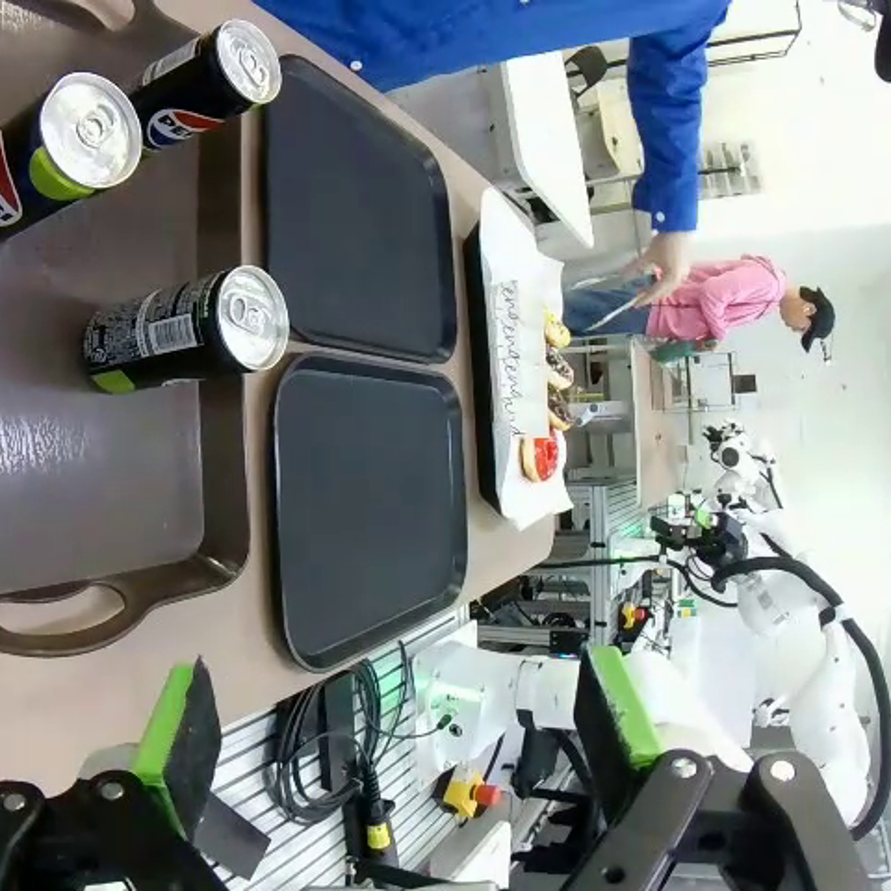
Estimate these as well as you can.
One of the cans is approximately 4.7 cm in width.
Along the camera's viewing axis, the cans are 30.6 cm out.
